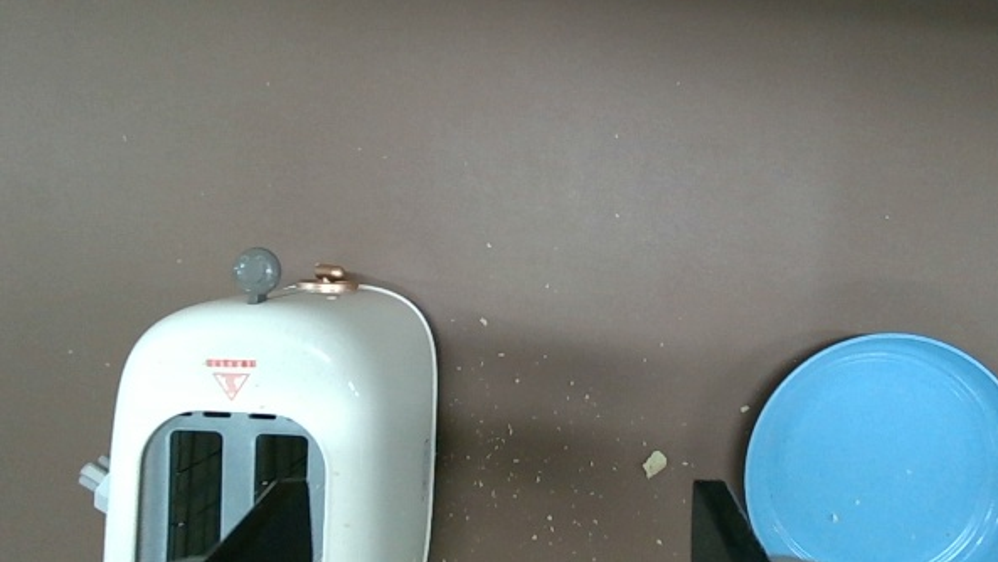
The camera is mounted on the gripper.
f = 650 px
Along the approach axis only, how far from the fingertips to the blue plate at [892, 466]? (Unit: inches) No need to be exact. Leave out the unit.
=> 11
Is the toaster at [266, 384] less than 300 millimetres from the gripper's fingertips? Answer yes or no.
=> yes
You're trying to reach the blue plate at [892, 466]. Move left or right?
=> right
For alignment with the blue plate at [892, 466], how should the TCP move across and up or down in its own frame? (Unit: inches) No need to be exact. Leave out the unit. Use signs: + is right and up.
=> 10, -5
